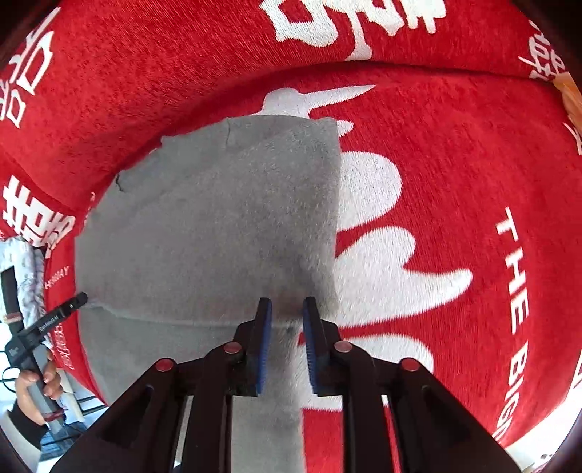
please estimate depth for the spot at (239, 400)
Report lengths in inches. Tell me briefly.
The spot at (239, 400) is at a depth of 6.0 inches.
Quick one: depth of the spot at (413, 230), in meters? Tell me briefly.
The camera is separated from the spot at (413, 230) by 0.138 meters.
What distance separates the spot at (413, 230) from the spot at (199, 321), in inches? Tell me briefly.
Going straight from the spot at (413, 230) to the spot at (199, 321) covers 7.0 inches.
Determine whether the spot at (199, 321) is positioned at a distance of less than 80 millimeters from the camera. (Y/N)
N.
